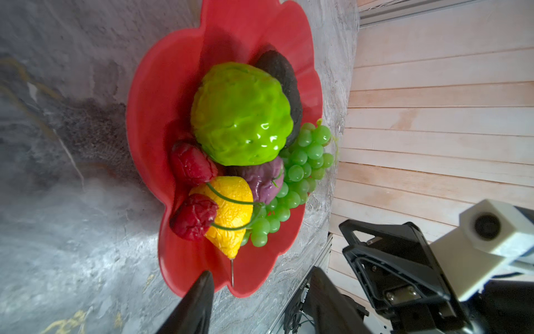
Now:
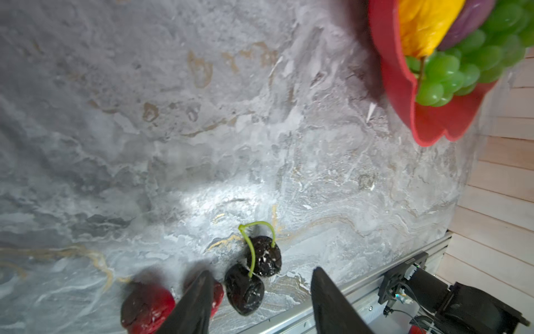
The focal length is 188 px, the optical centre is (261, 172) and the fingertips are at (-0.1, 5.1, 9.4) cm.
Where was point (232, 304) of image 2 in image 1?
out of view
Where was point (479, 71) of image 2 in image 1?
[289, 211]
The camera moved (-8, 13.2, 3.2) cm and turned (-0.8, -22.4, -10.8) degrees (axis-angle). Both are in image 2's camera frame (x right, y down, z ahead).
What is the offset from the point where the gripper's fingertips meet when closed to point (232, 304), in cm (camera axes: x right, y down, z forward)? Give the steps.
Match in image 1: out of view, so can't triangulate
Depth ≈ 14.0 cm
Right of the camera ≈ -2.2 cm
Down from the camera ≈ 9.2 cm
From the fingertips = (right, down, depth) − fingertips = (-2.2, 9.2, 14.0) − (-0.1, 5.1, 9.4) = (-2.1, 4.1, 4.6) cm
Is that point where the fingertips would close? no
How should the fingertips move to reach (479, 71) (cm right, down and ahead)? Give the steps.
Match in image 1: (289, 211)
Lens distortion: small
With the camera's turn undone = (289, 211) rotated by (0.8, 22.4, 10.8) degrees = (363, 226)
Disparity in y = 226 − 71 = 155 px
Pixels from centre = 226 − 172 = 54 px
Depth = (focal length × move down − pixels from centre × move ahead) ÷ disparity = (188 × 13.2 − 54 × 3.2) ÷ 155 = (2481.6 − 172.8) ÷ 155 = 2308.8 ÷ 155 = 14.9 cm
Right of the camera ≈ 17.4 cm
Down from the camera ≈ -7.5 cm
From the fingertips = (right, down, depth) − fingertips = (17.4, -7.5, 14.9) − (-0.1, 5.1, 9.4) = (17.5, -12.6, 5.5) cm
Is that point where the fingertips would close? no
